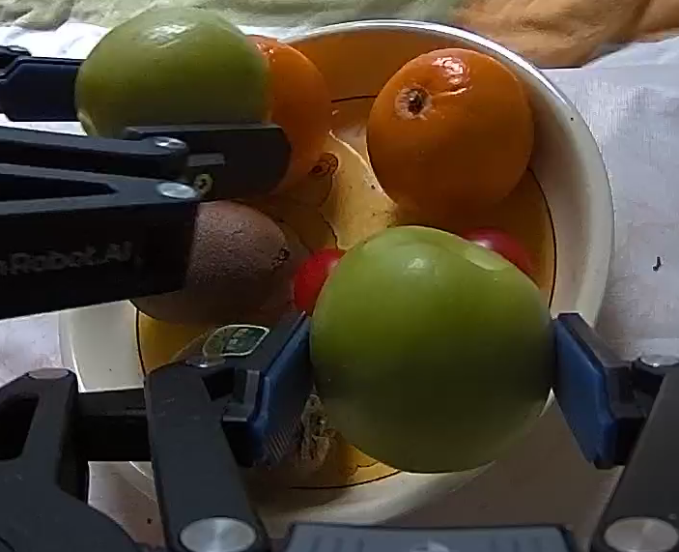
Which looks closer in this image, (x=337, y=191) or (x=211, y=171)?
(x=211, y=171)

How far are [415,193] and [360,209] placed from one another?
40mm

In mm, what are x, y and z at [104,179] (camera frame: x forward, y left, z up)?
(124, 42, 16)

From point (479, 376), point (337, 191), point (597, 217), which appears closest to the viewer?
point (479, 376)

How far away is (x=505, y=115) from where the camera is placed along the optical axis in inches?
8.82

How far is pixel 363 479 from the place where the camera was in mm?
215

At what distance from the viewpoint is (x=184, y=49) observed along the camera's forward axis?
177 mm

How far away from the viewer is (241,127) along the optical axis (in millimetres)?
174

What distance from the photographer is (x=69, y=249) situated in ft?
0.375

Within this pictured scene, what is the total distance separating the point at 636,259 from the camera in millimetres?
233

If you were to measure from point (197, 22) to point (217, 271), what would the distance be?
0.089 metres

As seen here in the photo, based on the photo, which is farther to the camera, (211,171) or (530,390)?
(211,171)

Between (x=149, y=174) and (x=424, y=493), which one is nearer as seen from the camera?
(x=149, y=174)

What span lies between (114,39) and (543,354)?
5.35 inches

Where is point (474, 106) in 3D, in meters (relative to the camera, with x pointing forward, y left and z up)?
(0.223, -0.043, 0.054)

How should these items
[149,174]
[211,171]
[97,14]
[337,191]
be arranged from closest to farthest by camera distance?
[149,174] → [211,171] → [337,191] → [97,14]

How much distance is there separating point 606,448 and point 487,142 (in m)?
0.145

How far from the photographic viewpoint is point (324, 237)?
274 millimetres

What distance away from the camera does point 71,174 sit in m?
0.120

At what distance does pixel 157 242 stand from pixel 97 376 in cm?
14.2

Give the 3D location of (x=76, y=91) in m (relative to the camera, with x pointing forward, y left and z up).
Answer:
(0.184, 0.073, 0.048)

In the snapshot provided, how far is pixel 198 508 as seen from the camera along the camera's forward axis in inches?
2.72
